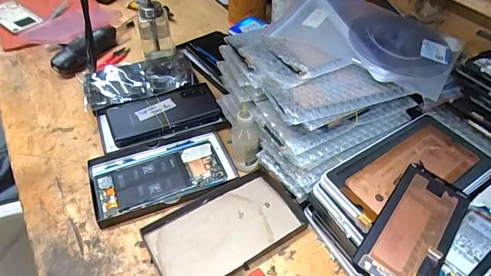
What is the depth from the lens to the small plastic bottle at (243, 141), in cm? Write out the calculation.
Edges: (246, 102), (246, 172)
Actual size across the view ≈ 9.1 cm
Apparent size = 172 − 102 = 70 px
Focal length ≈ 350 px
Distance = focal length × actual size ÷ apparent size = 350 × 9.1 ÷ 70 = 45.5 cm
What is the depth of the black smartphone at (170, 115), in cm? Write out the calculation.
Edges: (109, 129), (215, 99)
Actual size across the view ≈ 17.0 cm
Apparent size = √((215 − 109)² + (129 − 99)²) = 110 px
Distance = focal length × actual size ÷ apparent size = 350 × 17.0 ÷ 110 = 54.1 cm
